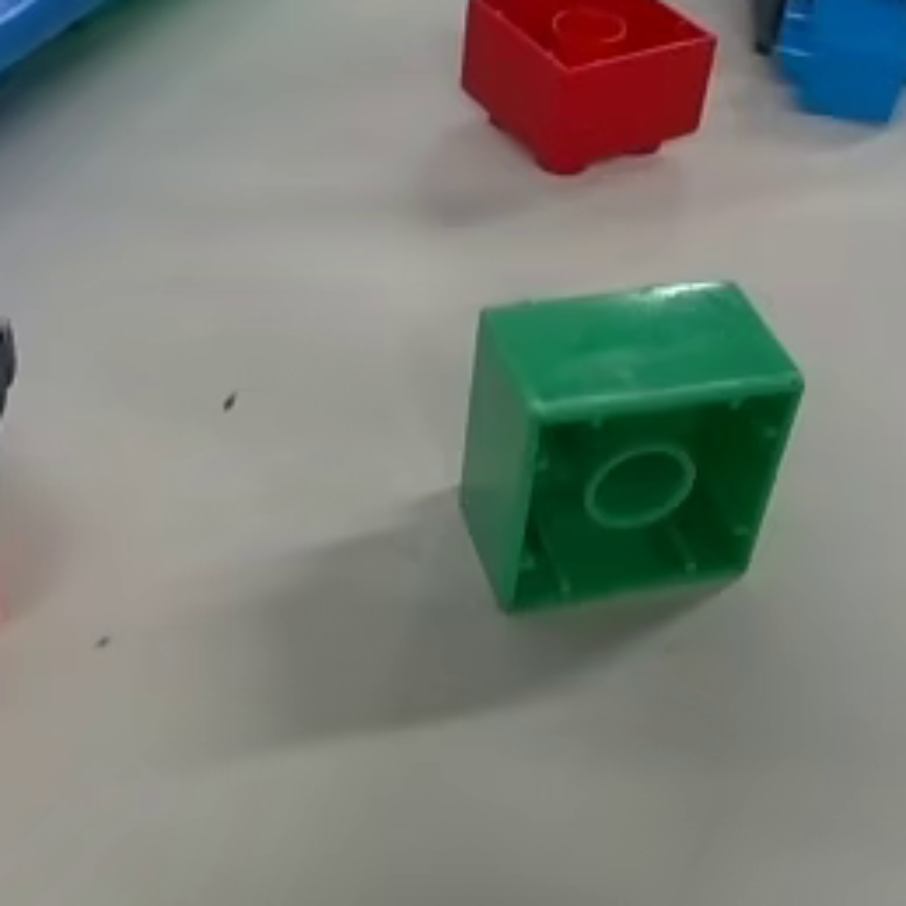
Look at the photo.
1. which of the green block at (x=631, y=414) and the red block at (x=582, y=64) does the camera see from farther away
A: the red block
B: the green block
A
2. With the gripper opened to 7 cm, will the green block at (x=631, y=414) fit between the fingers?
A: Yes
B: No
A
